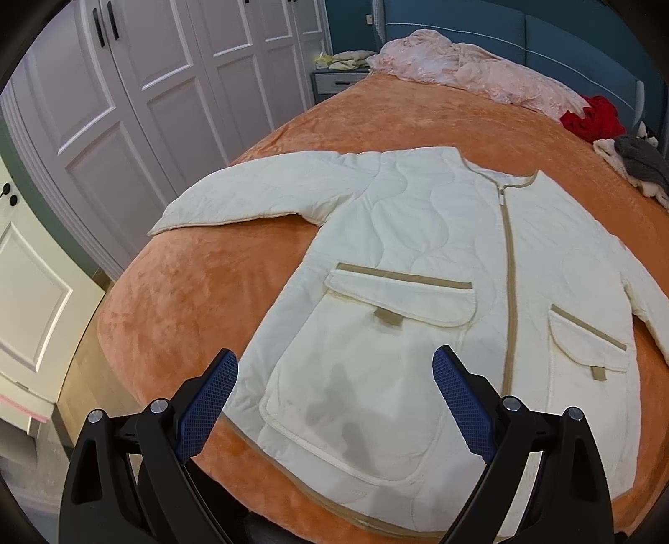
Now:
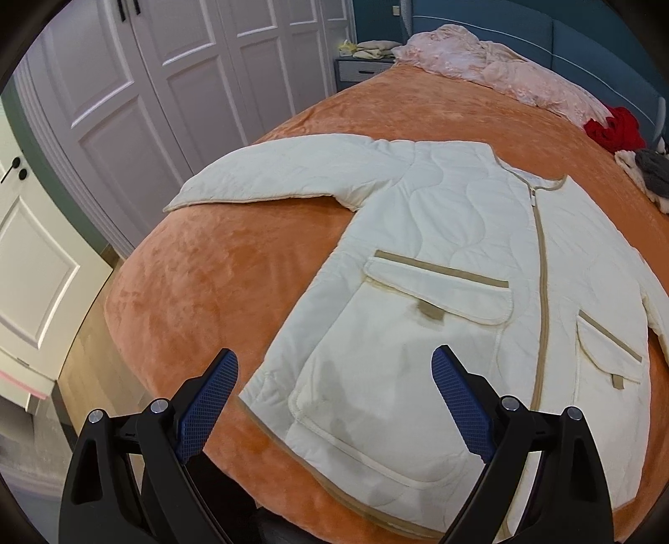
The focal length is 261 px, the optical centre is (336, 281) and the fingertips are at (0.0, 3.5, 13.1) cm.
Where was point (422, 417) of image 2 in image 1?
[382, 418]
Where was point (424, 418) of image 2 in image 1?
[385, 419]
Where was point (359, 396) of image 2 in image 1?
[322, 400]
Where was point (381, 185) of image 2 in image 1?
[345, 199]
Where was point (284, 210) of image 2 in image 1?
[255, 229]
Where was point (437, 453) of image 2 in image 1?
[399, 452]
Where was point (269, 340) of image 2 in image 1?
[242, 352]
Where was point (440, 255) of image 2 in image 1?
[401, 263]
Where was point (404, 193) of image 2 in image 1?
[367, 205]
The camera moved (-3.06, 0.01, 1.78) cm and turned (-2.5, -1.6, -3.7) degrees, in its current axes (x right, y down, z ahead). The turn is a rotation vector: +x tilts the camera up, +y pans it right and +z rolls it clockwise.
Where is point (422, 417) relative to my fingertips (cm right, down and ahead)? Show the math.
Match in image 1: (382, 418)
Lens distortion: too large to triangulate
Depth by eye ~ 17.5 cm
Right of the camera ~ 6.7 cm
Down from the camera ~ 10.5 cm
Offset = (right, down, depth) - fingertips = (6.7, 10.5, 17.5) - (0.0, 3.5, 13.1) = (6.7, 7.0, 4.4) cm
Between the fingers? no
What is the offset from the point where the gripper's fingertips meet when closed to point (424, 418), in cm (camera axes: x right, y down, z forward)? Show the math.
Match in image 1: (385, 419)
Lens distortion: too large to triangulate
Depth by eye ~ 17.4 cm
Right of the camera ~ 6.9 cm
Down from the camera ~ 10.6 cm
Offset = (right, down, depth) - fingertips = (6.9, 10.6, 17.4) - (0.0, 3.5, 13.1) = (6.9, 7.1, 4.3) cm
Between the fingers? no
